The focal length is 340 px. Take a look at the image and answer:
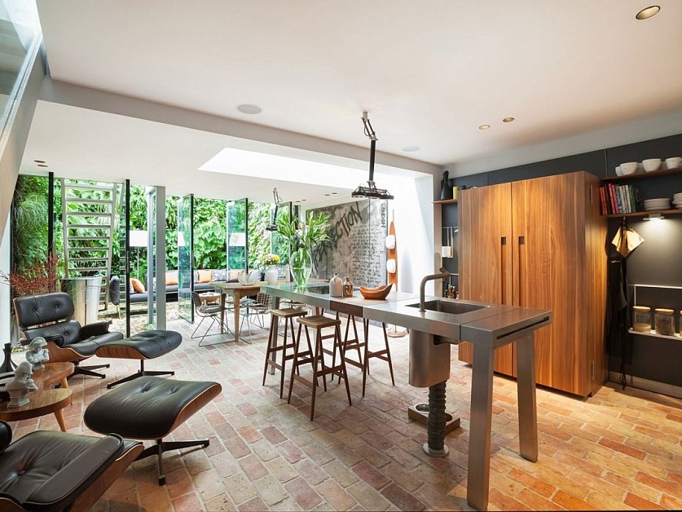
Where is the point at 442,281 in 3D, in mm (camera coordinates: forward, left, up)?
(5274, -1584, -397)

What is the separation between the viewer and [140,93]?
288 centimetres

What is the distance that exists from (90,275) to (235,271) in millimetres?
2526

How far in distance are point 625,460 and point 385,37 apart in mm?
3216

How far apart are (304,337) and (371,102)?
3.67 metres

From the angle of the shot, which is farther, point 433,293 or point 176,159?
point 433,293

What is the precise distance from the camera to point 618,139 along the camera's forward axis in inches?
140

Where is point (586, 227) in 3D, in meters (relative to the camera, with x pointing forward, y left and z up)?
(3.16, -2.31, 0.26)

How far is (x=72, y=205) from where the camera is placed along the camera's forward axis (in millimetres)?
7188

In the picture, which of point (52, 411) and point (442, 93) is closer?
point (52, 411)

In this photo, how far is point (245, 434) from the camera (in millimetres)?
2700

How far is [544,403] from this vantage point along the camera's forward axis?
3.22 meters

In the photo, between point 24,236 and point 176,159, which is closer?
point 176,159

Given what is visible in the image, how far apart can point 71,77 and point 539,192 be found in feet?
13.7

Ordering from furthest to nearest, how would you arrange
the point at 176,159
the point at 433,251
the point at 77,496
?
the point at 433,251 > the point at 176,159 > the point at 77,496

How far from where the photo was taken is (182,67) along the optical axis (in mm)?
2479

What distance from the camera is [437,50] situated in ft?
7.33

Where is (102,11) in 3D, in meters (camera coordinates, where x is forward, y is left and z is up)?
(1.92, 1.30, 1.34)

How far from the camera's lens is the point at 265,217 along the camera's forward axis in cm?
876

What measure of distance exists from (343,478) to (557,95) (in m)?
3.37

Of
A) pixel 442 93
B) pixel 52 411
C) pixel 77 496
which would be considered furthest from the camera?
pixel 442 93

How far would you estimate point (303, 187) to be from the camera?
636 cm

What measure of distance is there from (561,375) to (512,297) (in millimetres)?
870
